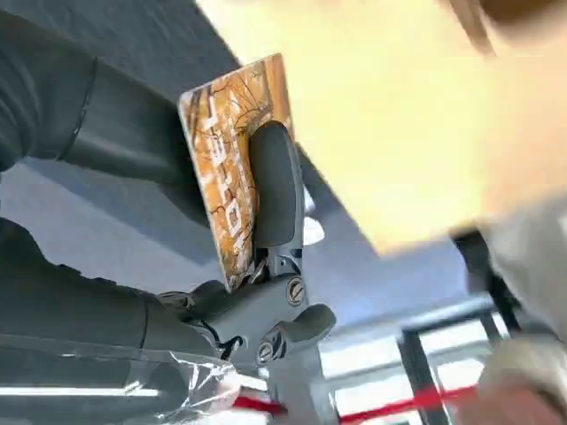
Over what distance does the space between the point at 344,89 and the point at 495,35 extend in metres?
0.179

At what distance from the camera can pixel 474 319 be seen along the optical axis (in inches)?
125.79

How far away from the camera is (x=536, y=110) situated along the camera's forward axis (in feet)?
1.304

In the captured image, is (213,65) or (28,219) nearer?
(213,65)

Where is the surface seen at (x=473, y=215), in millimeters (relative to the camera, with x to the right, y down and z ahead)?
(271, 4, 557)

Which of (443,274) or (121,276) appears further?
(443,274)

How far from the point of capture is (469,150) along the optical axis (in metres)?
0.435

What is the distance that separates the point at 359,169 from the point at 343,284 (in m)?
2.200

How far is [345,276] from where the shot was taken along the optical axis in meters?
2.444

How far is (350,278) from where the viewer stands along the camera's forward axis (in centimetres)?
247.2

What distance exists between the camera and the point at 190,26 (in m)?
1.014

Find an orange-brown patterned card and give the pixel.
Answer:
(232,159)

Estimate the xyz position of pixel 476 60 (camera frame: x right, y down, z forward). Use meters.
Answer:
(0.165, -0.130, 0.334)

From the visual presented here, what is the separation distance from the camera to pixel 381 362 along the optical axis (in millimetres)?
3353

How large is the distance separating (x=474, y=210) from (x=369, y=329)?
2.936 m

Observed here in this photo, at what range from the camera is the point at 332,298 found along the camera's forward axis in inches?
106.49

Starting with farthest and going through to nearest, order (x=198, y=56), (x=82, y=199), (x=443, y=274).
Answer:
(x=443, y=274) > (x=82, y=199) > (x=198, y=56)

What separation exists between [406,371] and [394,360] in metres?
0.128
